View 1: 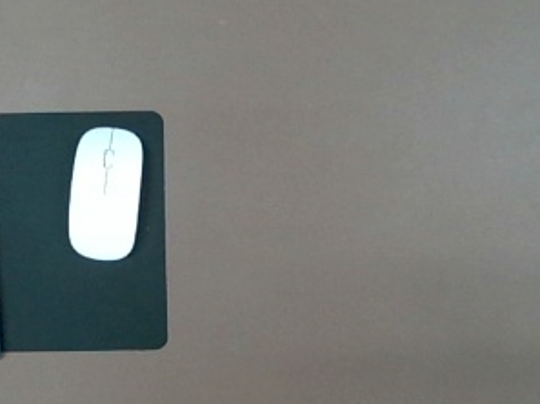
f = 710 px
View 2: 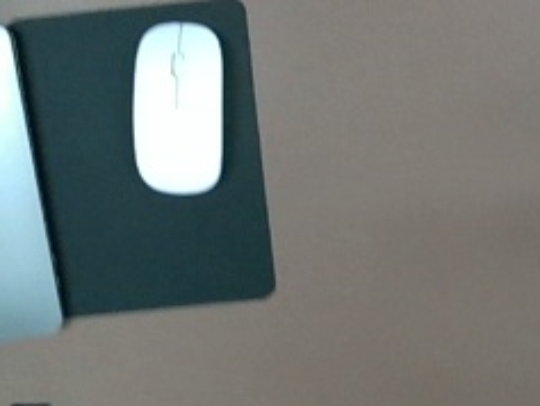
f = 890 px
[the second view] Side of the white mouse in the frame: left.
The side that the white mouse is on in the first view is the left.
